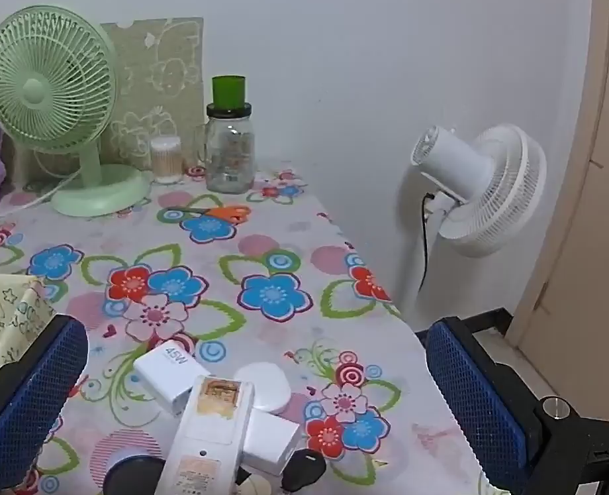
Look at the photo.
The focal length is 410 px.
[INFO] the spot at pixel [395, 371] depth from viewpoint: 36.2 cm
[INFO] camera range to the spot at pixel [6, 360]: 21.4 cm
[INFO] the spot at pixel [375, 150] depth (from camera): 86.1 cm
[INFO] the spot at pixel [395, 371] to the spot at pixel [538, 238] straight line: 110.0 cm
